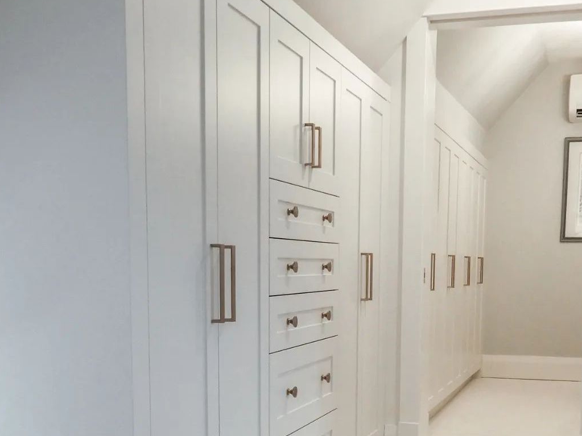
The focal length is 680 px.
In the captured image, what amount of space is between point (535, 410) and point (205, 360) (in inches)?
141

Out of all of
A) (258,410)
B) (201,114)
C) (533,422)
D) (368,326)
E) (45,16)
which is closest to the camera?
(45,16)

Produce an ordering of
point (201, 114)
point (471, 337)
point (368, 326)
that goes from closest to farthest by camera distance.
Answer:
point (201, 114)
point (368, 326)
point (471, 337)

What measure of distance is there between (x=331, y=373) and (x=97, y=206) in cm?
151

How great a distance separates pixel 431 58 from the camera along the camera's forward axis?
137 inches

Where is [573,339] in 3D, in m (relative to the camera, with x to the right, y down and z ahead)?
(2.45, 1.05, 5.95)

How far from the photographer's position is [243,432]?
1.95m

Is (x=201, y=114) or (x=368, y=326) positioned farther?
(x=368, y=326)

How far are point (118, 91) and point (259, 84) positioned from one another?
2.31 feet

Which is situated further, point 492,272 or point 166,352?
point 492,272

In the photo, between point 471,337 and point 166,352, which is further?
point 471,337

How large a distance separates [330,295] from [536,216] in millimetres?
4000

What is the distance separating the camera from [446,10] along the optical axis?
337cm

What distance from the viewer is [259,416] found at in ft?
6.73

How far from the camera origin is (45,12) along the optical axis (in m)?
1.44

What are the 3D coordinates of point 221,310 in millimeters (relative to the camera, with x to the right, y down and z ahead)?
(-183, 240, 1770)

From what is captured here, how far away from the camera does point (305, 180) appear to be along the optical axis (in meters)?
2.39

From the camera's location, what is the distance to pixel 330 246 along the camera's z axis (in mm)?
2661

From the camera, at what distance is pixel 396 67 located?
3.41 m

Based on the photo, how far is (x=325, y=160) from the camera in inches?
102

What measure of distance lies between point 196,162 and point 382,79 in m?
1.94

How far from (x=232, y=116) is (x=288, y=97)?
16.7 inches

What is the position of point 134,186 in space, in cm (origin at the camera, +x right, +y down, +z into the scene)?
(-33, -7, 141)
